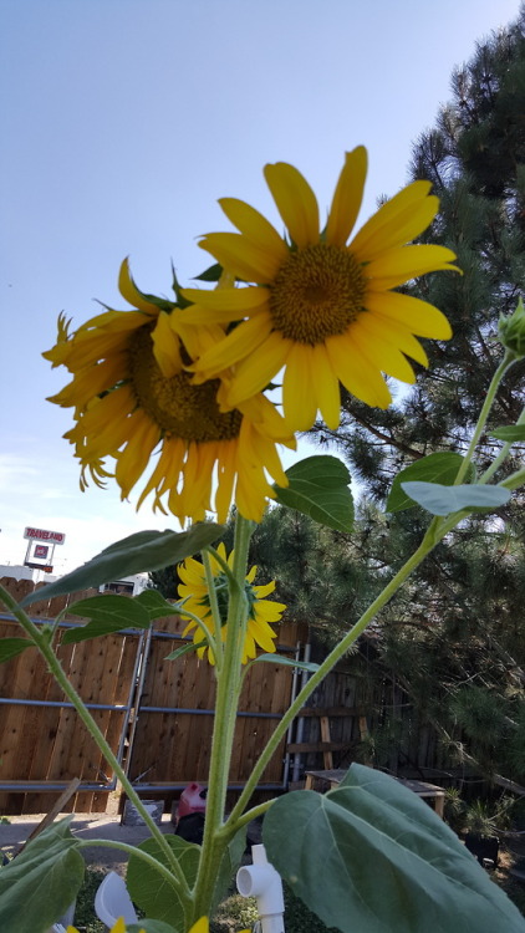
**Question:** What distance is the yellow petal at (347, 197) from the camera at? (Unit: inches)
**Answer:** Approximately 23.5 inches

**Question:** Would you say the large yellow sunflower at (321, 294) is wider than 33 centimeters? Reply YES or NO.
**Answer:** NO

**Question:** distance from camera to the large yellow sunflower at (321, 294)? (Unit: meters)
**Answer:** Approximately 0.626 meters

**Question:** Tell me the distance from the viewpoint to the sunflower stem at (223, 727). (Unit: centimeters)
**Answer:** Approximately 67.9 centimeters

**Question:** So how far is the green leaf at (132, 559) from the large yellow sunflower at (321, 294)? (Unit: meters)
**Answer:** Approximately 0.188 meters

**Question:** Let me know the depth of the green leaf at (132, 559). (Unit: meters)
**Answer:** Approximately 0.604 meters

